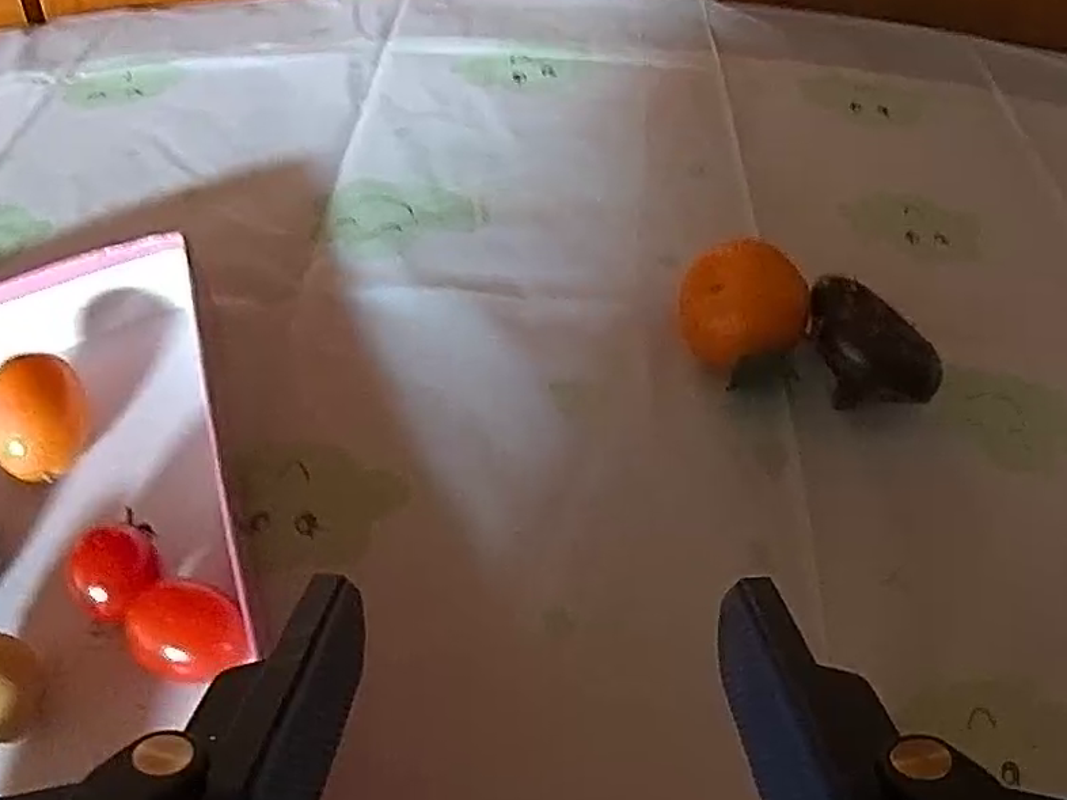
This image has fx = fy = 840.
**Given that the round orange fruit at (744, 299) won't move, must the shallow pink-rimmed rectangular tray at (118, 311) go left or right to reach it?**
Right.

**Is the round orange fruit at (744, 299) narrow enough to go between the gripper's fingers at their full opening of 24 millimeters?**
No.

